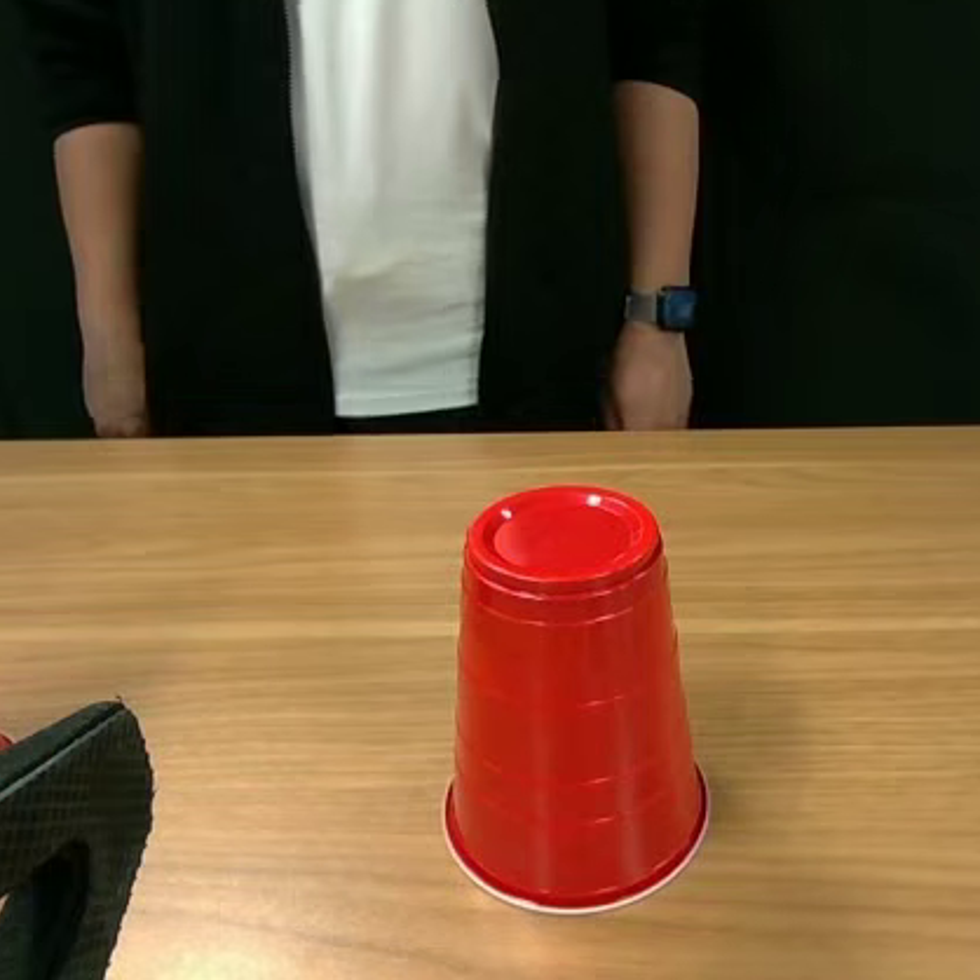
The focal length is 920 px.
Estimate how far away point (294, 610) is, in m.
0.451
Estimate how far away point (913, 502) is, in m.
0.531
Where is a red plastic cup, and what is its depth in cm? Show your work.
Location: (577, 805)
Endpoints: (576, 488), (576, 910)
Size in pixels = 910 - 488 = 422 px
Actual size ≈ 13.4 cm
Depth = focal length * actual size / size in pixels = 920 * 13.4 / 422 = 29.2 cm
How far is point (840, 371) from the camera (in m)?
0.778
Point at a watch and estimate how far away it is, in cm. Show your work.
Location: (667, 310)
Endpoints: (627, 309), (695, 309)
Size in pixels = 695 - 627 = 68 px
Actual size ≈ 5.1 cm
Depth = focal length * actual size / size in pixels = 920 * 5.1 / 68 = 69.0 cm
